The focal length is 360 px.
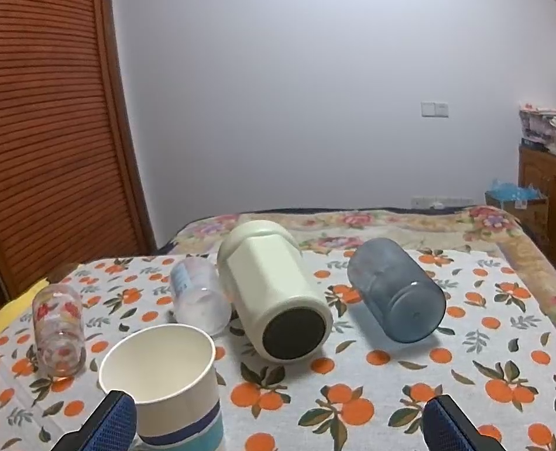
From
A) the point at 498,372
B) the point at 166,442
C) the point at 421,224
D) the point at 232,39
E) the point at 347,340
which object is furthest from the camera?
the point at 232,39

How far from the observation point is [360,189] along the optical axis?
7.264ft

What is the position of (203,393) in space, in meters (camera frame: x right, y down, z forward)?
(-0.039, 0.085, 0.167)

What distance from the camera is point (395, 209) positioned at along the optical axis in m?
1.492

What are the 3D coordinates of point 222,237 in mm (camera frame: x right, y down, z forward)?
(-206, 41, 1336)

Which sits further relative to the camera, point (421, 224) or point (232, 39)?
point (232, 39)

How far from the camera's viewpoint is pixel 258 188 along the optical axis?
7.598ft

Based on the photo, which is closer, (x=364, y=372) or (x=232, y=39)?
(x=364, y=372)

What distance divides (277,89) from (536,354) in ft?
6.834

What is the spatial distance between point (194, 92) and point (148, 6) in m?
0.743

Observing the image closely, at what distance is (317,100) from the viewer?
6.807 ft

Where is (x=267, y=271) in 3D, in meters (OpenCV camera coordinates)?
(-0.009, 0.038, 0.297)

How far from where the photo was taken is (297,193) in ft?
7.513

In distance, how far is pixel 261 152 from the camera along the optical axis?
2.238m

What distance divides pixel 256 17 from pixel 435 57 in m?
1.075

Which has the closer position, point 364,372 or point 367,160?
point 364,372

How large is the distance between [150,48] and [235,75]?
24.87 inches

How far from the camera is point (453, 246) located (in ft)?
3.620

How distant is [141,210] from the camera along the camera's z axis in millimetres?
1458

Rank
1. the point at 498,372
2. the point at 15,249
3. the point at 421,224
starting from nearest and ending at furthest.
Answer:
the point at 498,372 → the point at 15,249 → the point at 421,224

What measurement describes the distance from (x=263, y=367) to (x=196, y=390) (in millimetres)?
132

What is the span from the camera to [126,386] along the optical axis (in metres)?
0.183

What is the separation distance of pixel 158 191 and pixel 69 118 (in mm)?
1416
